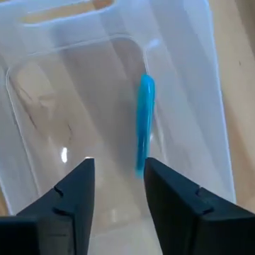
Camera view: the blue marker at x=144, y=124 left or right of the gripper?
Right.

